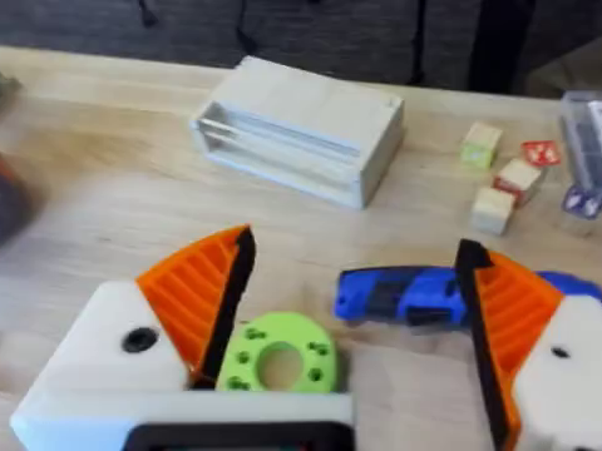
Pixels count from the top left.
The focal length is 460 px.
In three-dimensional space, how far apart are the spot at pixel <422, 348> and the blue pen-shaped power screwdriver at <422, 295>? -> roughly 4.8 centimeters
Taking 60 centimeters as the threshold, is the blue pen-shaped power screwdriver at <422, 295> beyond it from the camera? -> no
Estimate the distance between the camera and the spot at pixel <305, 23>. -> roughly 215.5 centimeters
